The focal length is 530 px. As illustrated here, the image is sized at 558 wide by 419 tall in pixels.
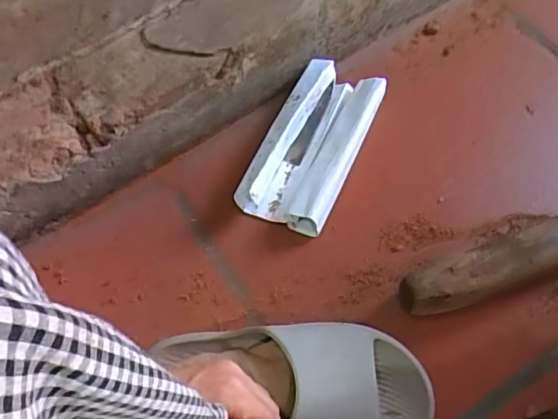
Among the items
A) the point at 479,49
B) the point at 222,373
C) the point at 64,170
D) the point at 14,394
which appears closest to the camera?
the point at 14,394

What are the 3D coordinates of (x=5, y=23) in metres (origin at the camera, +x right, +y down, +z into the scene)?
(-0.323, -0.219, 0.622)

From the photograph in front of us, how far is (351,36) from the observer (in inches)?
27.67

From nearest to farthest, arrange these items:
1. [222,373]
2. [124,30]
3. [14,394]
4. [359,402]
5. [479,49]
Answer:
[14,394], [222,373], [359,402], [124,30], [479,49]

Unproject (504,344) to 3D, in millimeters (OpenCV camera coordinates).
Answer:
(217, 130, 507)

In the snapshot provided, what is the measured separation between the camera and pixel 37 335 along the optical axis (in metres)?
0.12

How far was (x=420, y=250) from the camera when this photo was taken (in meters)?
0.56

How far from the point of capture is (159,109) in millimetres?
548

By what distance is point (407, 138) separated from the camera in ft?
2.02

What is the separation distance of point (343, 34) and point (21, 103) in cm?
39.7

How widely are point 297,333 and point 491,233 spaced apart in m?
0.25

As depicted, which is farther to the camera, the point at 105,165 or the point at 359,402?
the point at 105,165

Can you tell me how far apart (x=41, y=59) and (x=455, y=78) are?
0.50 m

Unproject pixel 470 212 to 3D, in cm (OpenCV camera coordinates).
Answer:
(21.5, 0.3, 59.0)

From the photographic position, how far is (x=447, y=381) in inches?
19.38

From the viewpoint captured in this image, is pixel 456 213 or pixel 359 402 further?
pixel 456 213

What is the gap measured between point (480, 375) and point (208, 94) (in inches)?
15.82

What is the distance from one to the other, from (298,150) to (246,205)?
0.10m

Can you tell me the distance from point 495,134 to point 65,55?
1.651 ft

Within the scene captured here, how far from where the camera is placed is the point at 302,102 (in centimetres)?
61.7

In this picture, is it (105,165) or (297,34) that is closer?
(105,165)

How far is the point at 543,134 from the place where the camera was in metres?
0.64

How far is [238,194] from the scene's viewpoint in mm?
556
